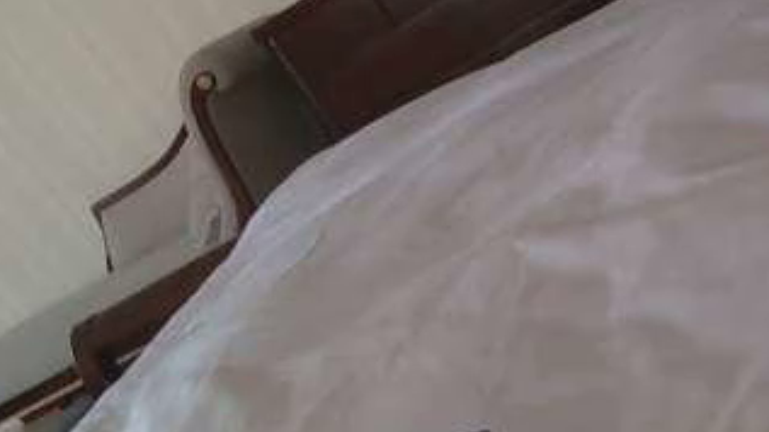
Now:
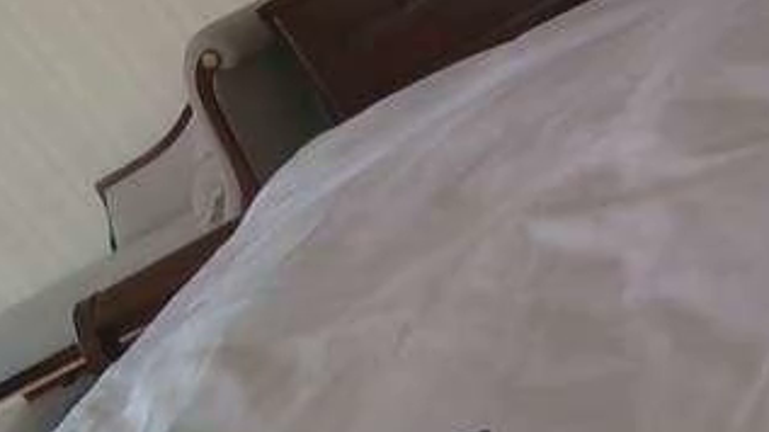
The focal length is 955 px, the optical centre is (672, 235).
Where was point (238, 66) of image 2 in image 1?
[234, 88]
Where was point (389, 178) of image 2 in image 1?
[382, 198]
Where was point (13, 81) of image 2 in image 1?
[8, 104]
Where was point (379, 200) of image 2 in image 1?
[372, 220]
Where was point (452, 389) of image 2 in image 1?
[442, 406]
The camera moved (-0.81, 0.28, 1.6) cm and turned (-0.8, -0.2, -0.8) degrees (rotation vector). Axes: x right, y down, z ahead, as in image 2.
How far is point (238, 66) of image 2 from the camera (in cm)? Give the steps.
In image 1: (234, 88)
Lens distortion: small
Without the rotation = (234, 88) rotated by (0.8, 0.2, 0.8) degrees = (239, 68)
Disparity in y = 68 - 66 = 2 px, too small to triangulate
Depth ≈ 283.9 cm
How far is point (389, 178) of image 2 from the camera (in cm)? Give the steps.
In image 1: (382, 198)
Lens distortion: small
Without the rotation = (382, 198) rotated by (0.8, 0.2, 0.8) degrees = (386, 181)
Disparity in x = 386 - 389 = -3 px, too small to triangulate
Depth ≈ 100.8 cm
